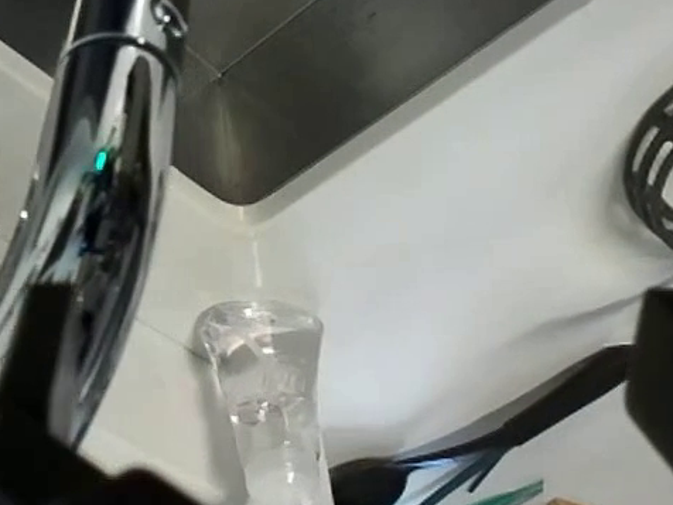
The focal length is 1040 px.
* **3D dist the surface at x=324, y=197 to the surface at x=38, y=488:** 56.5 centimetres
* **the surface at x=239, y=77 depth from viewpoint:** 77.0 centimetres
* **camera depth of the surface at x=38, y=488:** 9.8 centimetres
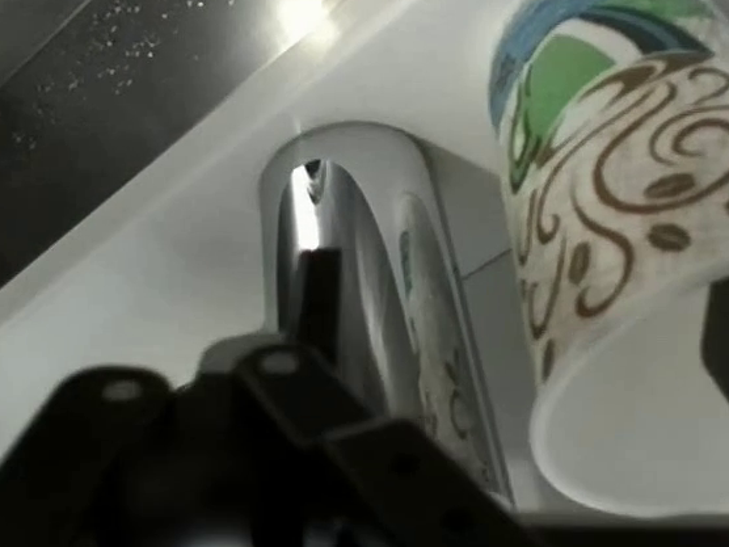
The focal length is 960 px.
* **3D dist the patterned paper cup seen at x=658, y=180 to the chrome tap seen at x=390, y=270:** 8.2 centimetres
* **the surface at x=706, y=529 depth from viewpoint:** 9.8 centimetres
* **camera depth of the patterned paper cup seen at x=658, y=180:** 17.6 centimetres
